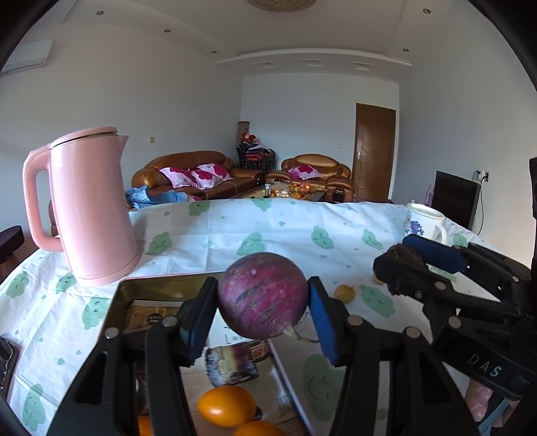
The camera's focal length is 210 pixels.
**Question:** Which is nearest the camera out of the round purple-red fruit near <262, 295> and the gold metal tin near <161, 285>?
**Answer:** The round purple-red fruit.

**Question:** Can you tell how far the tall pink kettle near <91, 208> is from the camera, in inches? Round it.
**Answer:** 8 in.

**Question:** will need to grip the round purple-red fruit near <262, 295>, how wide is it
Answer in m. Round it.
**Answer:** 0.05 m.

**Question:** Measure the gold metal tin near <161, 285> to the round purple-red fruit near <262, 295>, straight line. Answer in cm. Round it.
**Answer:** 17 cm.

